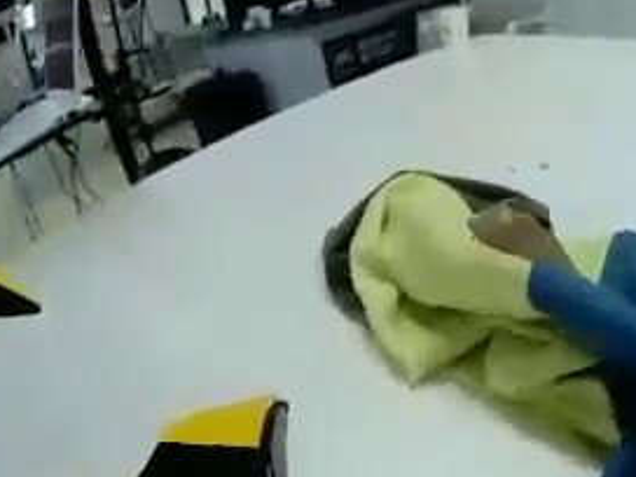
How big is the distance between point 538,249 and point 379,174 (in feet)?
1.061

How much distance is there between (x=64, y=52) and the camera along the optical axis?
70.5 cm

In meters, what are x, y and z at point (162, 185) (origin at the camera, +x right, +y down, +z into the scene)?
(-0.219, -0.066, 0.663)

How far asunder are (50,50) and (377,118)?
0.652 metres

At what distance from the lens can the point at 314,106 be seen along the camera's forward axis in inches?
31.55

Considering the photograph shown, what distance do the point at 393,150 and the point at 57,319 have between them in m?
0.401

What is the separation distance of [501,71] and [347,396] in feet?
2.124

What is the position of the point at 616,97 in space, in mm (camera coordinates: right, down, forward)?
(370, -178, 524)

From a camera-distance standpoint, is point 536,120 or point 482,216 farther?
point 536,120

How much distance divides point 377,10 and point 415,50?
0.305 m

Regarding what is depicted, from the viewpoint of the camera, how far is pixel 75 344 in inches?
15.12

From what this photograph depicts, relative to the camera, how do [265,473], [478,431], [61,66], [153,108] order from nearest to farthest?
1. [265,473]
2. [478,431]
3. [61,66]
4. [153,108]

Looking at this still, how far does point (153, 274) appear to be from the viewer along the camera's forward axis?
17.73 inches

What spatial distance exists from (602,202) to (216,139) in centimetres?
270.8

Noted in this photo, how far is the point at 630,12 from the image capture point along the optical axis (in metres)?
1.948

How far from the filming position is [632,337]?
0.501ft

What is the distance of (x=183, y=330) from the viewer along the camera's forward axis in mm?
361

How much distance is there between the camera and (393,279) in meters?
0.282

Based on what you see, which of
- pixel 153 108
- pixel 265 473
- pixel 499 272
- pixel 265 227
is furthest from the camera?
pixel 153 108

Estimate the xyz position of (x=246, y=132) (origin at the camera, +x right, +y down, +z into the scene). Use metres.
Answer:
(-0.118, -0.164, 0.773)

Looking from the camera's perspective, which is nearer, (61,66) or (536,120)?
(536,120)

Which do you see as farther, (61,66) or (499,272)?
(61,66)

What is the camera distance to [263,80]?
2608 millimetres
